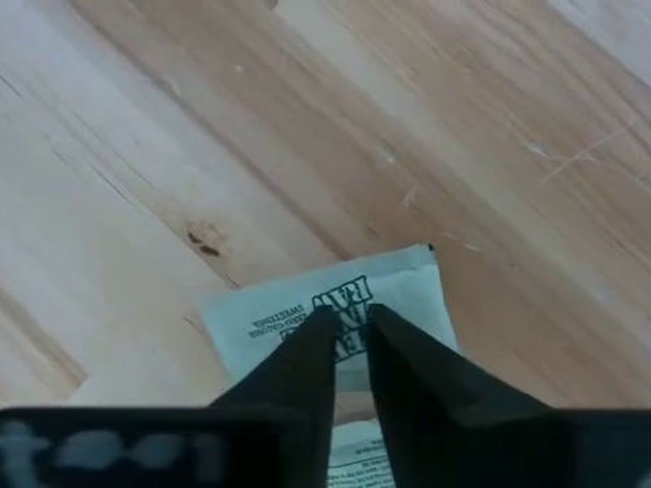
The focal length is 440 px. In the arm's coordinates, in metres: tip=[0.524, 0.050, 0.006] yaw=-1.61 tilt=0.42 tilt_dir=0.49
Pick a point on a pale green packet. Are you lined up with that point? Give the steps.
Pale green packet: at (282, 319)
Where the gripper would land: (357, 322)
Offset right in the image ≈ -0.017 m
Offset up in the image ≈ 0.001 m
Image right, in the arm's axes = (cos(yaw), sin(yaw)) = (cos(-1.61), sin(-1.61)) = (-0.039, -0.999)
Image up, in the arm's axes = (-sin(yaw), cos(yaw)) = (0.999, -0.039)
Move = offset right · image right + offset up · image up = -0.017 · (-0.039, -0.999) + 0.001 · (0.999, -0.039) = (0.002, 0.017) m
New position = tip + move = (0.524, 0.050) + (0.002, 0.017) = (0.526, 0.067) m
Distance to move = √(0.002² + 0.017²) = 0.017 m
Lined up (within 0.02 m)? 0.017 < 0.02, so yes
